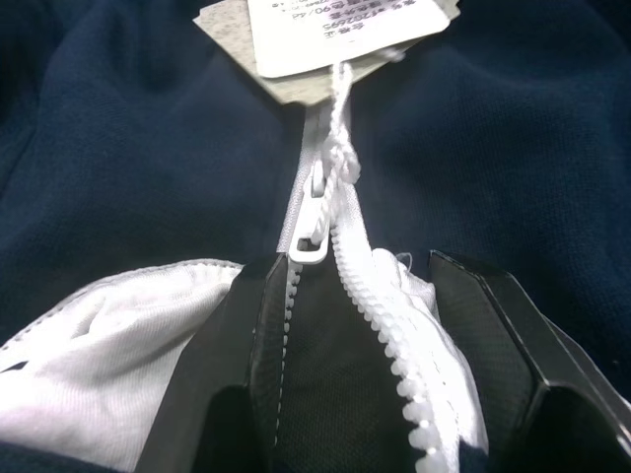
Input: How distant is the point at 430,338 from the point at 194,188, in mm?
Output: About 66 mm apart.
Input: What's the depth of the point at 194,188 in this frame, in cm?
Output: It's about 9.7 cm away.
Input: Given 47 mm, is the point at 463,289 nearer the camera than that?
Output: No
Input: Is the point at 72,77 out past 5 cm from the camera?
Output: Yes
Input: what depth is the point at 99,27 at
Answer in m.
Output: It's about 0.118 m away.
